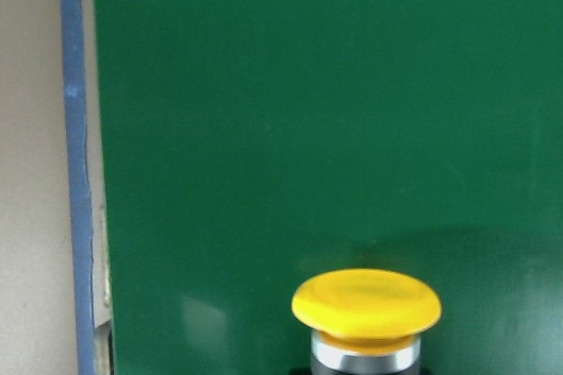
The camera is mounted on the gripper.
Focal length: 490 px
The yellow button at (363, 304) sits 13.4cm from the camera.
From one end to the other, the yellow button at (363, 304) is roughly 4.2cm.
